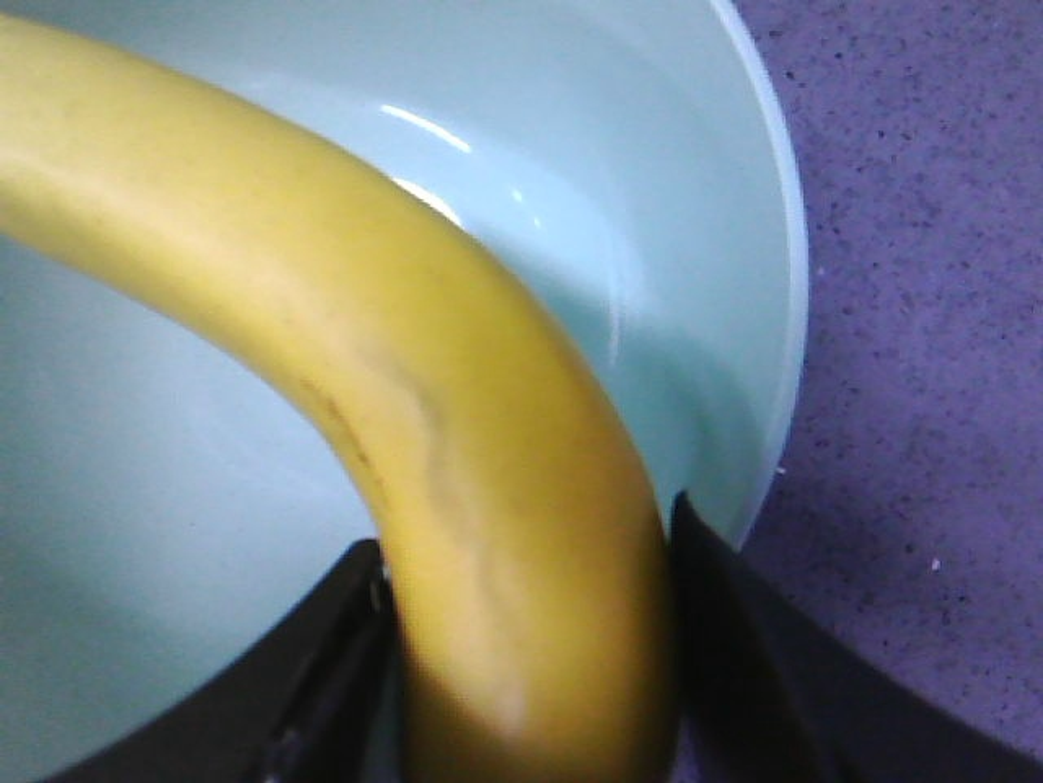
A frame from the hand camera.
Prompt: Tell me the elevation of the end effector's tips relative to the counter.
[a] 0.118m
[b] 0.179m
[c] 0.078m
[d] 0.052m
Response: a

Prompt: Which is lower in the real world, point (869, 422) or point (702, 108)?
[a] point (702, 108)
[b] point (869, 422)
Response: b

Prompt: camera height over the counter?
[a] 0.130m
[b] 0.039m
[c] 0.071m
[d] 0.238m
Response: d

